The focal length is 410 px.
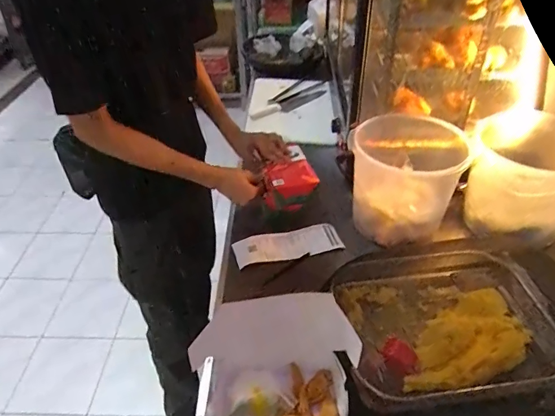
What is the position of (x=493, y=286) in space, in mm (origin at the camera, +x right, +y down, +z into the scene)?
(405, 147, 759)

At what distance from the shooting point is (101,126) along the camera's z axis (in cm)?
74.6

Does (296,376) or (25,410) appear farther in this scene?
(25,410)

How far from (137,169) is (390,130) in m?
0.586

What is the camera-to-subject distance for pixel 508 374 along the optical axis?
0.669 metres

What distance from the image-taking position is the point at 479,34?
0.813m

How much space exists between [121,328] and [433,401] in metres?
1.421

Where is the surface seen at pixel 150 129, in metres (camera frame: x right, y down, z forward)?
(-0.340, -0.210, 1.084)

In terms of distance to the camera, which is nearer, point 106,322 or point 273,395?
point 273,395

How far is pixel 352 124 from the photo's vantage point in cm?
92.5

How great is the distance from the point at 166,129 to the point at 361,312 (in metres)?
0.687

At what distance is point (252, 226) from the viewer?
1075 millimetres

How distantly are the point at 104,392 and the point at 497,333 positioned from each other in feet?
4.580

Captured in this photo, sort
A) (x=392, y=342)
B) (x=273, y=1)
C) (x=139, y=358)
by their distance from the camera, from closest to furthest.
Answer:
(x=392, y=342), (x=139, y=358), (x=273, y=1)

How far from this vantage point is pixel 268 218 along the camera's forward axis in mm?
1058

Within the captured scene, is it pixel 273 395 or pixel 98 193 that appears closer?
pixel 273 395

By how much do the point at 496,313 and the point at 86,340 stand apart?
1.587m

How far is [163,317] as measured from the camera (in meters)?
1.151

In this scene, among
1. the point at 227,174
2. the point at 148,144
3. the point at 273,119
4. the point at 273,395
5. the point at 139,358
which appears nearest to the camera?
the point at 273,395

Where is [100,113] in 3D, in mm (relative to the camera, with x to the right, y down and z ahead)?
(-311, -166, 714)

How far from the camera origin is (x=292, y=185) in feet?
3.051

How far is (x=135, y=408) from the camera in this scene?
1463 mm

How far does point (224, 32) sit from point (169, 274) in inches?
78.16
